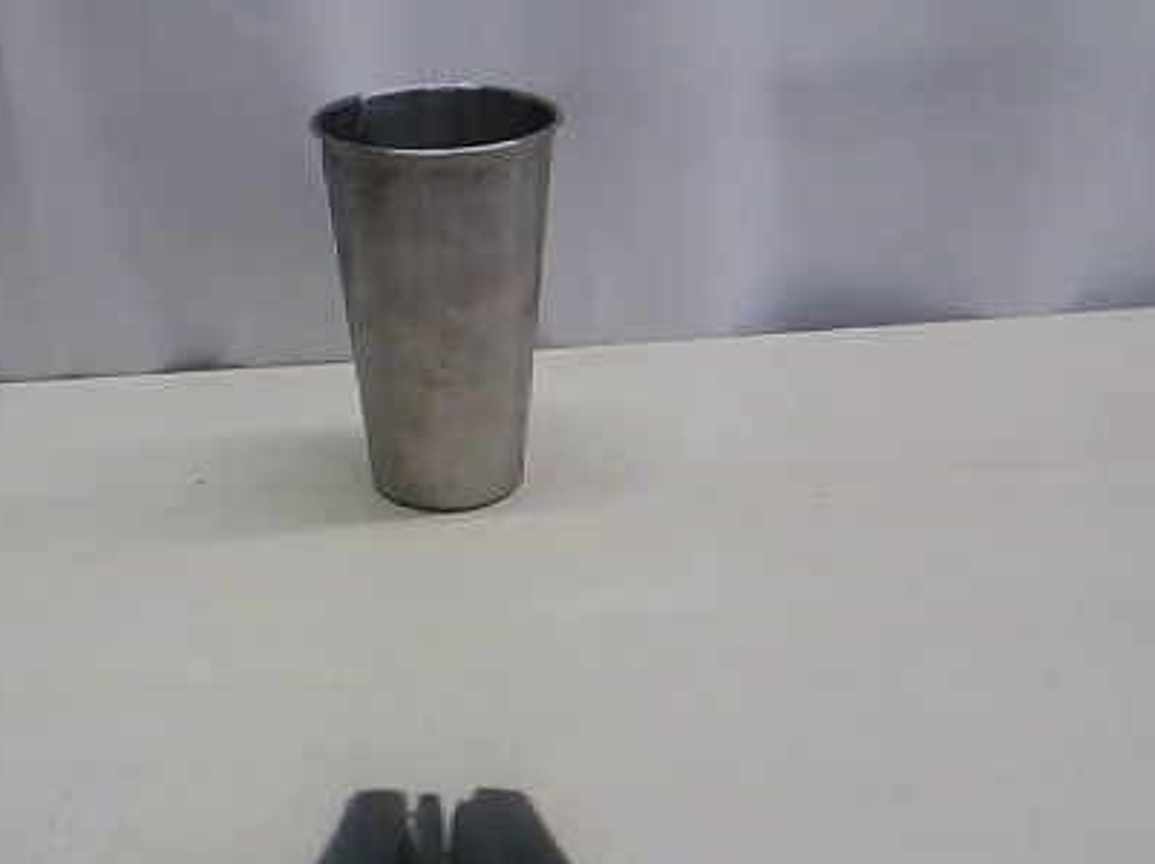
In real life, the tumbler is about 15.9 cm long.
To grasp the tumbler, the gripper must open about 7.1 cm.
The tumbler is at a depth of 49.3 cm.
